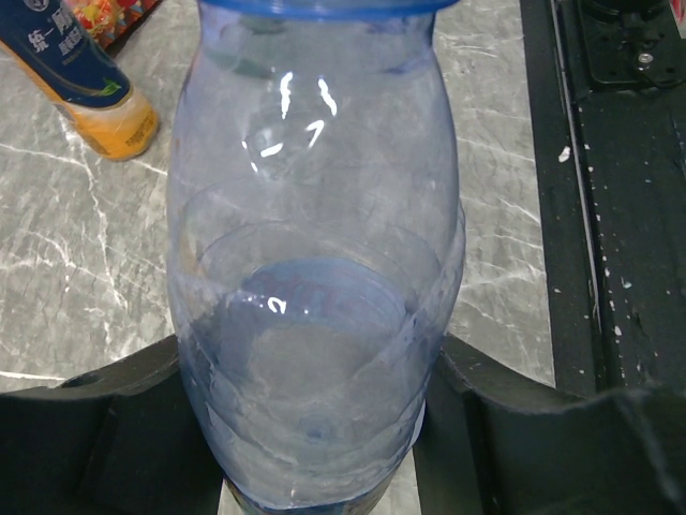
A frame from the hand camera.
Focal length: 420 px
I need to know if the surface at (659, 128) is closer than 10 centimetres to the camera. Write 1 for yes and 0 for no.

0

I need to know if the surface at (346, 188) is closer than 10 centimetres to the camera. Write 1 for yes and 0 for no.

0

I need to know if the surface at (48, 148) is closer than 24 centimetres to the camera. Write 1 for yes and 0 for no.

0

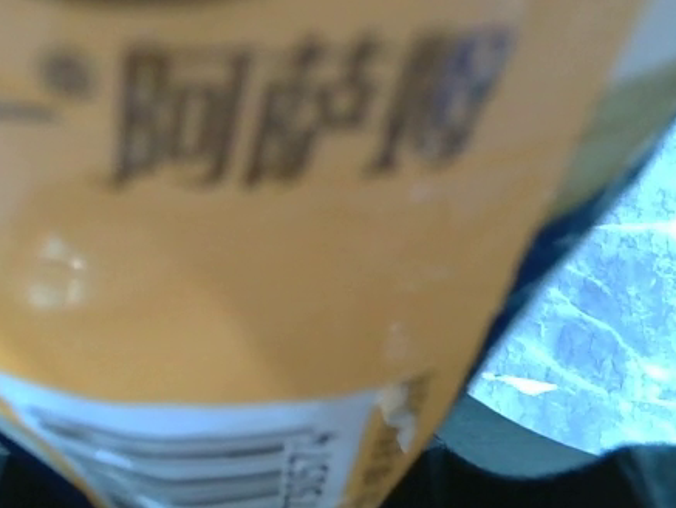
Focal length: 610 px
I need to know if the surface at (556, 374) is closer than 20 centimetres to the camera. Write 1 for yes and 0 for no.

0

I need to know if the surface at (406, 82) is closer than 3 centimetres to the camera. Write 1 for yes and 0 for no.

0

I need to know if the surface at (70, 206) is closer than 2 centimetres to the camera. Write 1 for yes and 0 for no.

0

